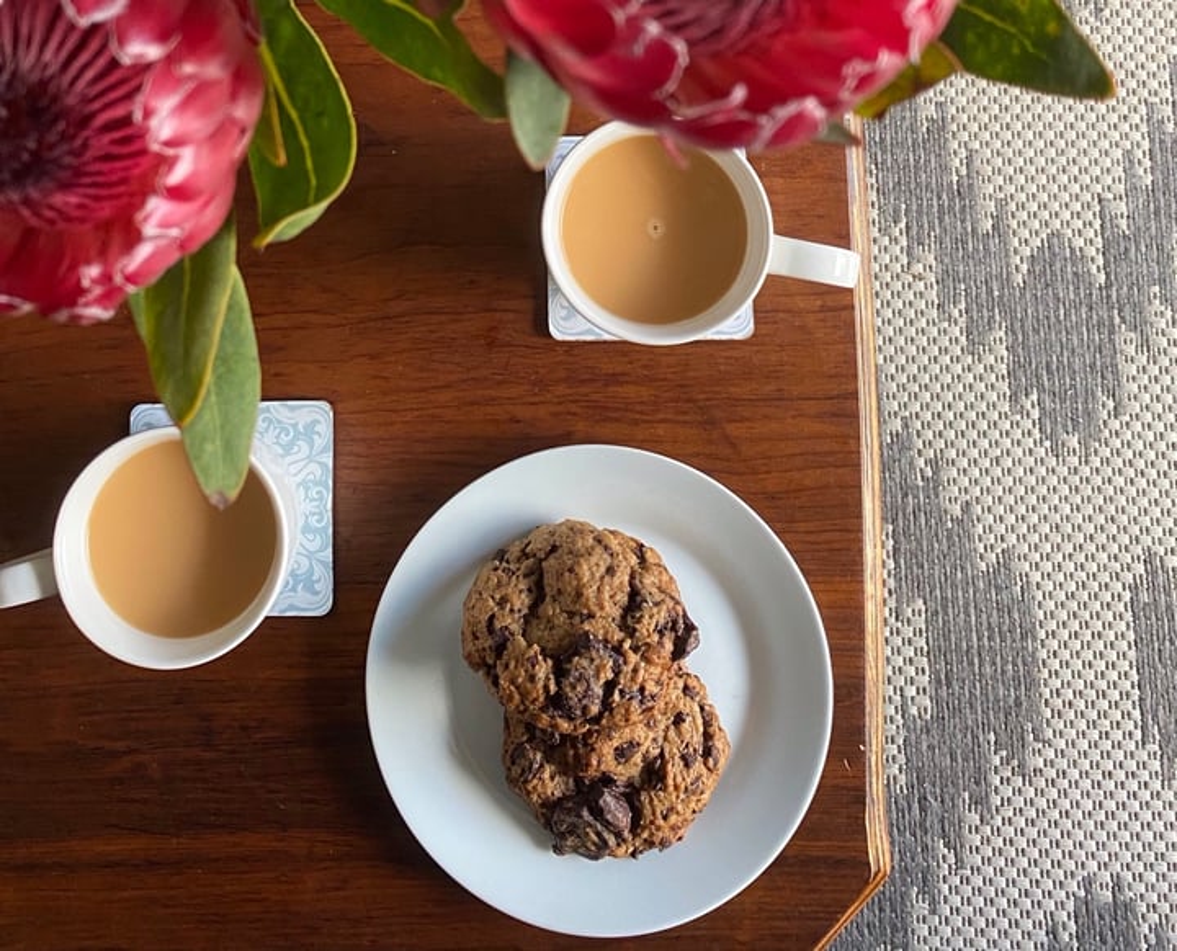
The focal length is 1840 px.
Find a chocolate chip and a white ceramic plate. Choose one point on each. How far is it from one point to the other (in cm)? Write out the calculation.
Chocolate chip: pixel (590, 821), depth ~ 76.7 cm
White ceramic plate: pixel (729, 657), depth ~ 80.9 cm
Gap in the image plane ~ 8.9 cm
Depth gap = 80.9 - 76.7 = 4.2 cm
Total distance = sqrt(gap in the image plane**2 + depth gap**2) = sqrt(8.9**2 + 4.2**2) = 9.8 cm
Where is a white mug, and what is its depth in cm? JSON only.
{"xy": [751, 267], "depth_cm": 76.7}
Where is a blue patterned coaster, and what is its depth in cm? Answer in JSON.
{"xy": [308, 482], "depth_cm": 79.4}
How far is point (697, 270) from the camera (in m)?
0.779
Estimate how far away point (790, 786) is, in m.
0.789
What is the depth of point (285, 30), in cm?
54.6
